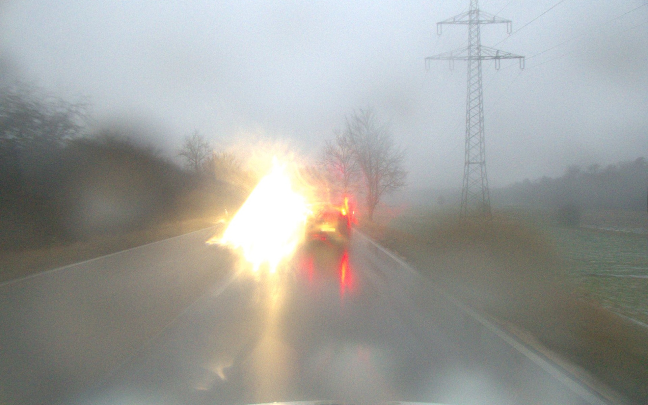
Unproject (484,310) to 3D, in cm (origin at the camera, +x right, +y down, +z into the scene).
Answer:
(229, 156, 802)

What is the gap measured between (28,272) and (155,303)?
4652mm

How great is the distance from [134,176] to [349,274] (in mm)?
17146

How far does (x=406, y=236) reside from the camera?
22014 millimetres

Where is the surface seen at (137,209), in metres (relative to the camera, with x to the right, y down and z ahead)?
(-10.26, 0.52, 29.13)

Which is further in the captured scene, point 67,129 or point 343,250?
point 67,129

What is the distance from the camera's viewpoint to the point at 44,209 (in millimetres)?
19103

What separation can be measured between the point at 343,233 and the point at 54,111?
13432 mm

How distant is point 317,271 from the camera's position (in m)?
18.7

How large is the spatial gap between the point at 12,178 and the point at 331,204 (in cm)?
1143

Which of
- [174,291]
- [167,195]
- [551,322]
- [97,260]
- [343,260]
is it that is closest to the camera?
[551,322]

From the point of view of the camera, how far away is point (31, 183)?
19702 mm

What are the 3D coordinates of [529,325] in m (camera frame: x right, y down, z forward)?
(2.57, 1.55, 7.01)

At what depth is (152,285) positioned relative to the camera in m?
9.38

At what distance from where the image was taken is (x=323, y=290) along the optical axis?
1867 centimetres

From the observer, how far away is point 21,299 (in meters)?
8.25

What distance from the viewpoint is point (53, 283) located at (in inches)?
393

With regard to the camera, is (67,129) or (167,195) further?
(167,195)

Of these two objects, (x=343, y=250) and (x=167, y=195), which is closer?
(x=343, y=250)

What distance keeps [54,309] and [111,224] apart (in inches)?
708

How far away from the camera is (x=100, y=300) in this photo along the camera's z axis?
784 cm

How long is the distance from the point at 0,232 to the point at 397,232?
586 inches

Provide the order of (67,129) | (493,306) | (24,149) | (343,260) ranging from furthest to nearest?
(67,129)
(24,149)
(343,260)
(493,306)
